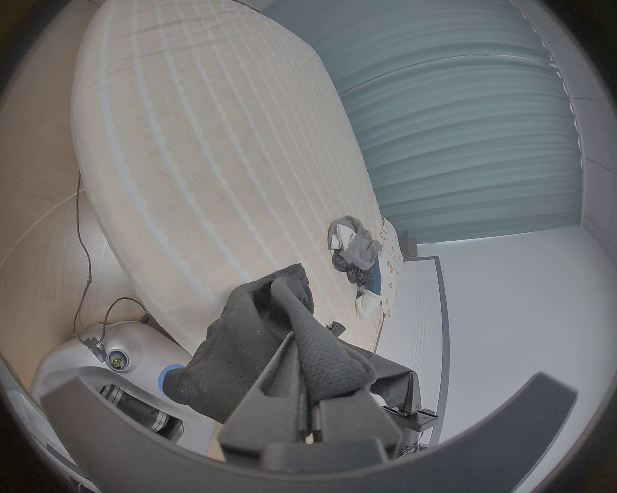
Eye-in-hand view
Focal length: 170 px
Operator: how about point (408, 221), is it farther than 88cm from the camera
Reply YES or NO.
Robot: YES
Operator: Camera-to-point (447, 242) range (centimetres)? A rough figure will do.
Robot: 143cm
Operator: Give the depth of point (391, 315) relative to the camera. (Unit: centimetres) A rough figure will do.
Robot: 103cm
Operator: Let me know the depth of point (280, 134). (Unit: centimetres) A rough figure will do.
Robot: 43cm
